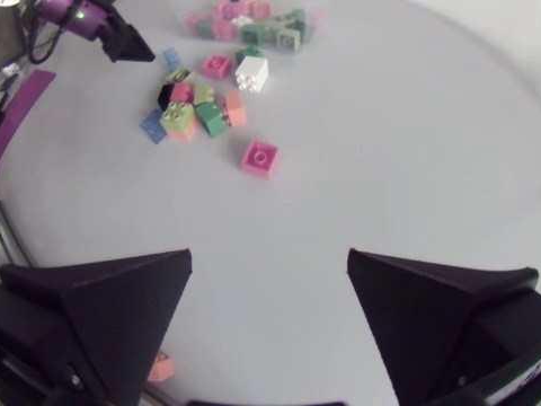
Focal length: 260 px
I need the width of the pink brick @ (258, 159).
1. 34 millimetres
2. 16 millimetres
3. 71 millimetres
-> 1.
So how far away from us is the pink brick @ (258, 159) in this picture?
1. 277 millimetres
2. 169 millimetres
-> 1.
